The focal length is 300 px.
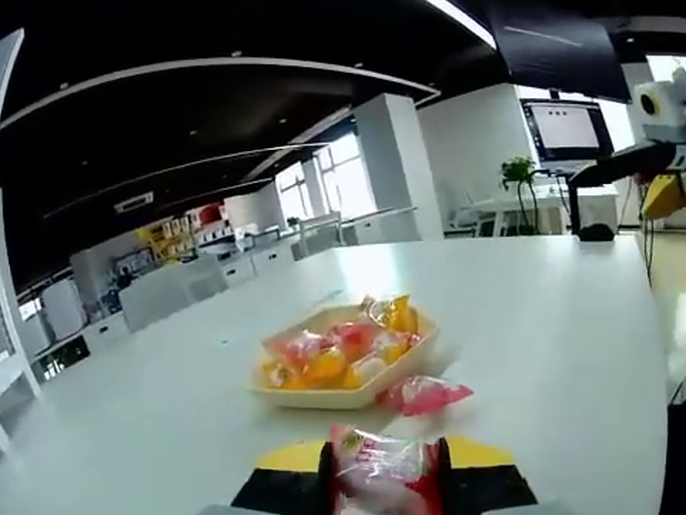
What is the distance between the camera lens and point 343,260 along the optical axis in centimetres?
100.8

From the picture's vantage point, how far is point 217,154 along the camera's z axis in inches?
192.00

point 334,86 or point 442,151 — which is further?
point 442,151

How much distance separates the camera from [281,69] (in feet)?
9.567

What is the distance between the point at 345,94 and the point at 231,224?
347.0 centimetres

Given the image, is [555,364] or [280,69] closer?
[555,364]

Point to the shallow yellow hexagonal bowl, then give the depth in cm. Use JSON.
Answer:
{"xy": [280, 385], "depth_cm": 26.2}

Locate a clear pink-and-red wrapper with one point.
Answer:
(382, 471)

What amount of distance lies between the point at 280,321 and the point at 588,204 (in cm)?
213.3

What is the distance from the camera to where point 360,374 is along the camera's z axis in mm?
233

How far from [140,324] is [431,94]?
5099mm

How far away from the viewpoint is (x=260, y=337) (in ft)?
1.588

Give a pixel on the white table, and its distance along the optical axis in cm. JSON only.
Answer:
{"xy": [561, 358], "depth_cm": 20.5}

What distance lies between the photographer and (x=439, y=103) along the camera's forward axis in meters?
4.545

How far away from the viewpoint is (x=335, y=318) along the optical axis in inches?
16.18

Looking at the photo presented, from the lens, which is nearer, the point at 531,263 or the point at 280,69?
the point at 531,263

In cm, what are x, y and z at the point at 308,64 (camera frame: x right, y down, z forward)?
(-45.2, -215.3, 285.5)

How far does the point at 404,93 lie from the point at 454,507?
16.739 feet

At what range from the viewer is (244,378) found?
1.138ft

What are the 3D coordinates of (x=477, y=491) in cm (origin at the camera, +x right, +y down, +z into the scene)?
(3.1, 5.7, 5.2)
